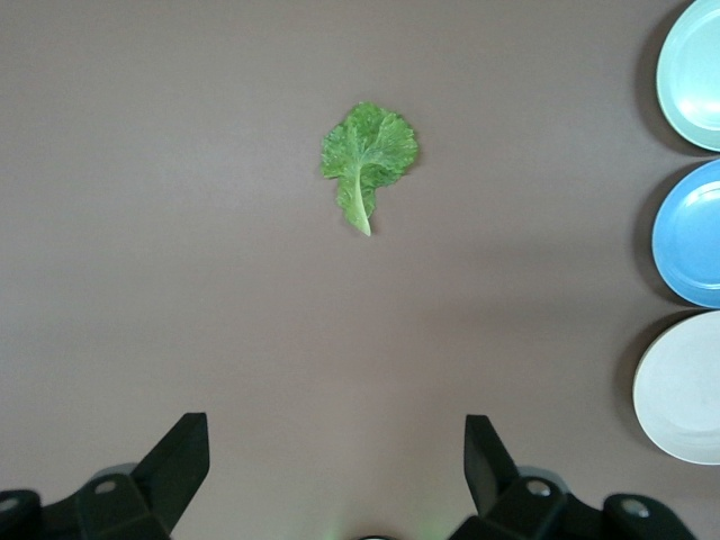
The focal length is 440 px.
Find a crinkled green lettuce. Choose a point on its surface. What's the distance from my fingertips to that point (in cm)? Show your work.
Where the fingertips would meet: pixel (336, 439), depth ≈ 16.4 cm
Crinkled green lettuce: pixel (368, 151), depth ≈ 57.2 cm
Forward = object depth - fingertip depth = 57.2 - 16.4 = 40.8 cm
Right of the fingertips ≈ 1.7 cm
Down from the fingertips ≈ -22.4 cm
Total distance = √(forward² + right² + down²) = √(40.8² + 1.7² + (-22.4)²) = 46.6 cm
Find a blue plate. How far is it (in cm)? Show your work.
Location: (686, 231)
Edges: (686, 176), (686, 299)
Apparent size = 299 - 176 = 123 px
Real size ≈ 16.4 cm
Distance from the camera = focal length × real size / apparent size = 440 × 16.4 / 123 = 58.7 cm
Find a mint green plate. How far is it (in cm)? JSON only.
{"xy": [689, 64], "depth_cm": 53.7}
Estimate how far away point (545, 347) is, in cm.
62.3
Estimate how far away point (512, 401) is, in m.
0.640
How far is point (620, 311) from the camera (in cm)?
60.8
